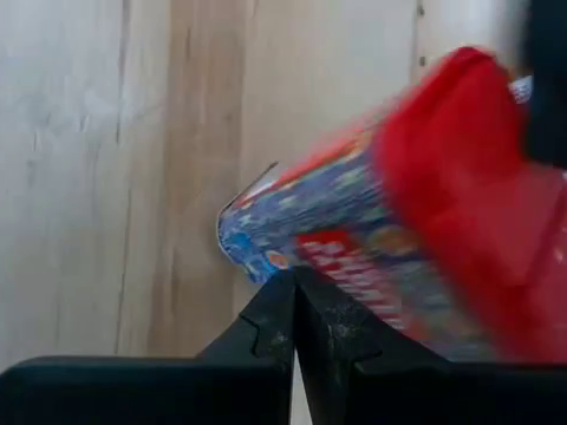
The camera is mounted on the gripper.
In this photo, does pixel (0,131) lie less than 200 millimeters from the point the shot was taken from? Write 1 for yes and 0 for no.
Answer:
1
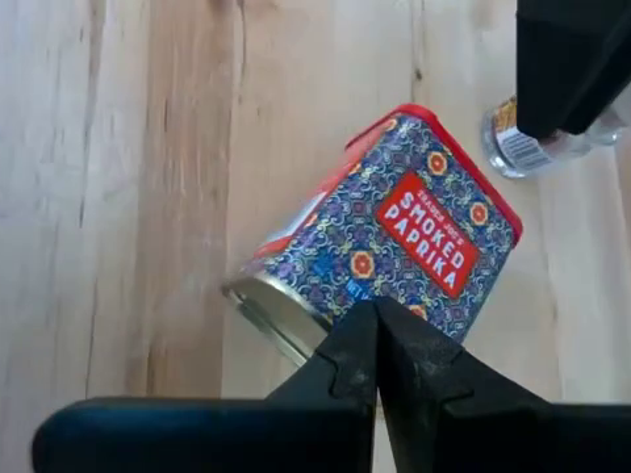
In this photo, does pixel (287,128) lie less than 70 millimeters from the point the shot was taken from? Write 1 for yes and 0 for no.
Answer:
0
